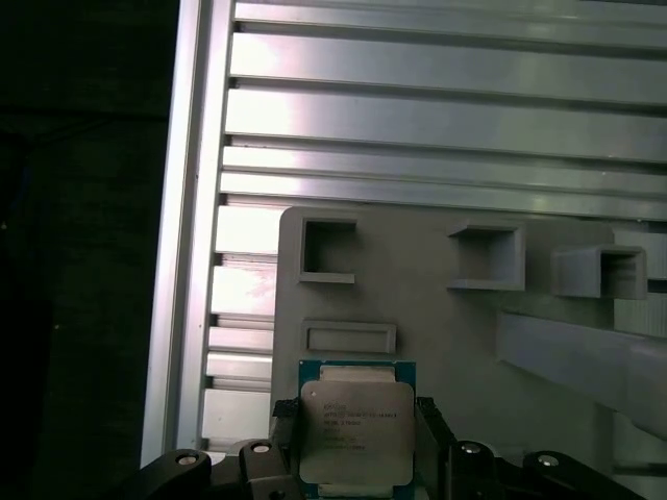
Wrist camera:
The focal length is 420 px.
Distance of the cpu at (355, 430) relative to point (505, 191) in cm?
=> Roughly 19.6cm.
How far is point (193, 399) to the grey tray at (447, 313) in cm?
=> Roughly 17.2cm.
How far does the grey tray at (447, 313) lie from the point of view of this shot in cm?
=> Roughly 26.2cm.
distance from camera to the cpu at (355, 430) in cm?
=> Roughly 15.1cm.
Estimate the real-world distance between point (583, 475) and point (138, 161). I need it in cm.
=> Roughly 120.8cm.
Nearer to camera: point (138, 161), or point (505, 191)?
=> Point (505, 191).
What's the additional depth of point (645, 95) compared with point (583, 475) in cm?
=> Roughly 17.9cm.
At what distance from the camera does point (611, 242) appear in cm?
=> Roughly 26.9cm.
